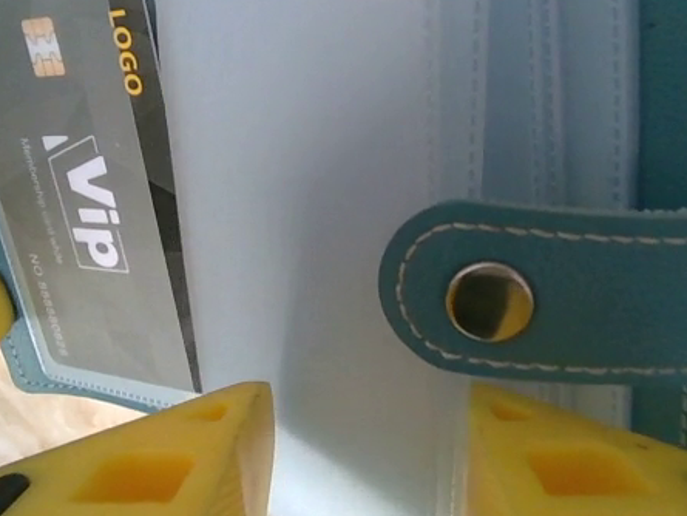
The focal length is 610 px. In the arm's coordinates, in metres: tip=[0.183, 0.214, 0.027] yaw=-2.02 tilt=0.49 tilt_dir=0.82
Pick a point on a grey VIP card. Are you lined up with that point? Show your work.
Grey VIP card: pixel (53, 74)
Where the gripper would land: (360, 410)
Offset right in the image ≈ -0.070 m
Offset up in the image ≈ 0.046 m
Image right, in the arm's axes = (cos(yaw), sin(yaw)) = (cos(-2.02), sin(-2.02)) = (-0.434, -0.901)
Image up, in the arm's axes = (-sin(yaw), cos(yaw)) = (0.901, -0.434)
Move = offset right × image right + offset up × image up = -0.070 × (-0.434, -0.901) + 0.046 × (0.901, -0.434) = (0.072, 0.043) m
Goal = tip + move = (0.183, 0.214) + (0.072, 0.043) = (0.255, 0.257) m
Length of the move = √(0.072² + 0.043²) = 0.084 m
Lined up (within 0.02 m)? 0.084 ≥ 0.02, so no
